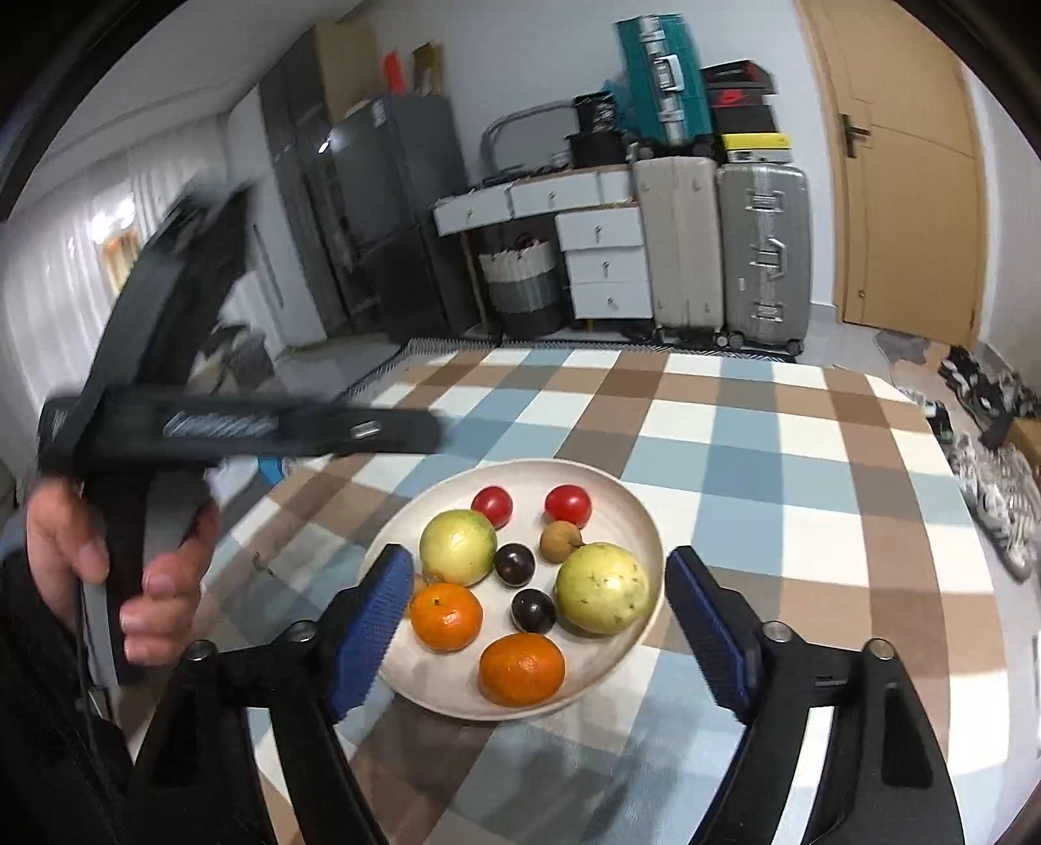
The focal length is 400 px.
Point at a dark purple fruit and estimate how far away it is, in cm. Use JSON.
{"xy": [514, 561], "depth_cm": 23.2}
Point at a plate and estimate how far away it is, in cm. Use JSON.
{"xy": [439, 682], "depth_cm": 19.2}
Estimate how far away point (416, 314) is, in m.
2.42
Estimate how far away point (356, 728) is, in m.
0.17
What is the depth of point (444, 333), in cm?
240.2
